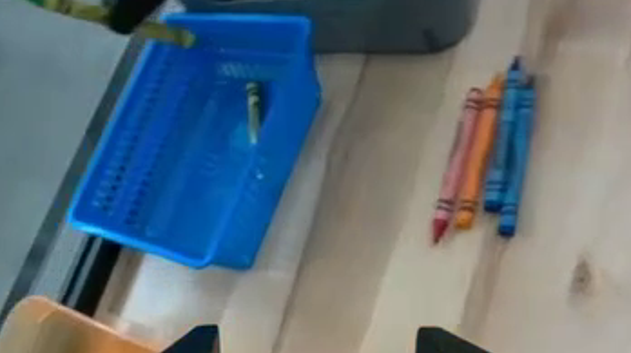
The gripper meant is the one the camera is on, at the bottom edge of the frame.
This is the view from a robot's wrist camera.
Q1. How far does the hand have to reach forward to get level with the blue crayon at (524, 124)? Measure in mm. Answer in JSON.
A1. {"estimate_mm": 211}

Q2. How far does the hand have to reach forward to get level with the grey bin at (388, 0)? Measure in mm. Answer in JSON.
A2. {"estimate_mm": 242}

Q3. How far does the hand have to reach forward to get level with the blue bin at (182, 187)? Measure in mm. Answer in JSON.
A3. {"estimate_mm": 290}

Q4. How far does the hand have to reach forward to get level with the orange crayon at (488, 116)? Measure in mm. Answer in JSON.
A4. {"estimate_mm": 221}

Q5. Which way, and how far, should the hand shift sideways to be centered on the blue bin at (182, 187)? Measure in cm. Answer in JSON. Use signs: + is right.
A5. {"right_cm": -6.8}

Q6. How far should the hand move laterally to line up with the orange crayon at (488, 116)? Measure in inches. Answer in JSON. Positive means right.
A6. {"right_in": 4.2}

